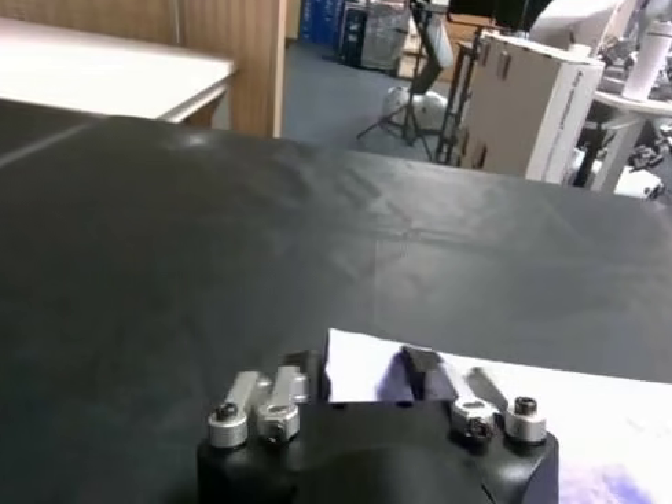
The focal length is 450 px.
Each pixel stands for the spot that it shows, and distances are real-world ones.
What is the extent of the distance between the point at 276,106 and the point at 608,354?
0.879 metres

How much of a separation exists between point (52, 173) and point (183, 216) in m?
0.138

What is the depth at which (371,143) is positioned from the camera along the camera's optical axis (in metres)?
3.316

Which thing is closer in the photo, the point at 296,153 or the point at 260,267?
the point at 260,267

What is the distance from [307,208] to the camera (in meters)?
0.402

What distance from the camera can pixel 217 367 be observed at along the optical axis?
9.20 inches

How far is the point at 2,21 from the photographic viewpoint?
1.066m

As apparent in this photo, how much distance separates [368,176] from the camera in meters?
0.484

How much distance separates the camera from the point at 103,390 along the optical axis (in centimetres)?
21.2

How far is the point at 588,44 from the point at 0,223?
2461 mm

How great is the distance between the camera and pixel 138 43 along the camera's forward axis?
1063 millimetres

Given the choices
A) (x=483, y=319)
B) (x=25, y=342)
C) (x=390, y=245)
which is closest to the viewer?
(x=25, y=342)

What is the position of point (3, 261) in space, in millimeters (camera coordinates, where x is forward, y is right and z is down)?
(285, -209, 6)

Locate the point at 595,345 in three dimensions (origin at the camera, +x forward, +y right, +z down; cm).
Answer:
(29.0, 17.0, 6.1)

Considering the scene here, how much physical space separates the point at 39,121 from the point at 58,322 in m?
0.359

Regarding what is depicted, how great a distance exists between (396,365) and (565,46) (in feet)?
8.404

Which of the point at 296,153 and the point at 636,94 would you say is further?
the point at 636,94

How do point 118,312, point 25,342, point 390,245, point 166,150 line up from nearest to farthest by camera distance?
point 25,342
point 118,312
point 390,245
point 166,150

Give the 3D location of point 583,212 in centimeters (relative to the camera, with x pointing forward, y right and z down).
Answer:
(48.0, 26.7, -4.3)

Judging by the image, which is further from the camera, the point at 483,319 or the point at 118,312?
the point at 483,319

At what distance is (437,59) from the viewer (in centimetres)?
342.4

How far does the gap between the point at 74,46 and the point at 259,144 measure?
2.223 feet

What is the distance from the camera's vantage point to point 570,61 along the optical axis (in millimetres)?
1097
